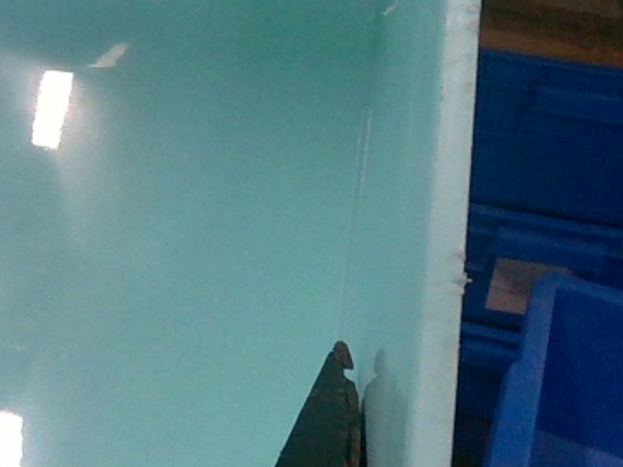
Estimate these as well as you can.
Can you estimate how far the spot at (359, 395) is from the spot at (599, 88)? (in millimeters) about 580 mm
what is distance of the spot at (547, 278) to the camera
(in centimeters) about 57.7 cm
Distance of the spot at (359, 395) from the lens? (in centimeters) about 8.8 cm
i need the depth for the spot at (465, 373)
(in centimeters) about 83.5 cm
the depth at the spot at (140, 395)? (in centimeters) about 16.2 cm
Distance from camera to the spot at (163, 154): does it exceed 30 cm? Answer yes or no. no
